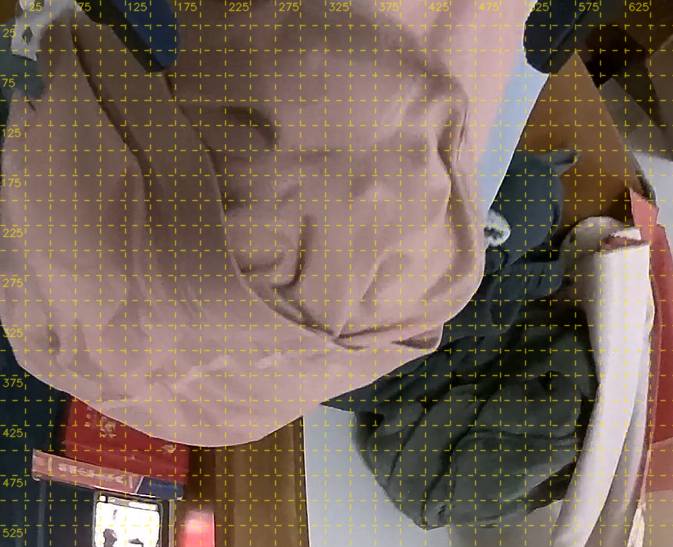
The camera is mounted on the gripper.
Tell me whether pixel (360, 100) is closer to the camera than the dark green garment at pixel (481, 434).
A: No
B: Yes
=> B: Yes
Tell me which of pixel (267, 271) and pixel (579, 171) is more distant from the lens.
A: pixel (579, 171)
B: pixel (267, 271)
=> A: pixel (579, 171)
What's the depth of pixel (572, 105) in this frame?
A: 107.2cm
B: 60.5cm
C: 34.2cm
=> C: 34.2cm
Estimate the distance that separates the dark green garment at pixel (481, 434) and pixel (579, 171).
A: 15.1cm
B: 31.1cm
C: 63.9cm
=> B: 31.1cm
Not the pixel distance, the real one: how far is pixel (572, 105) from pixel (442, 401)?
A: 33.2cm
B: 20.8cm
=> A: 33.2cm
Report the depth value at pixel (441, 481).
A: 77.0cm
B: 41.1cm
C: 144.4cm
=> B: 41.1cm
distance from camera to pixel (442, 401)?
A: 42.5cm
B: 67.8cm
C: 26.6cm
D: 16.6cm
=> A: 42.5cm
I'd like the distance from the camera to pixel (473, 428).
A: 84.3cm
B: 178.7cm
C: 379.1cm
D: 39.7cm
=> D: 39.7cm
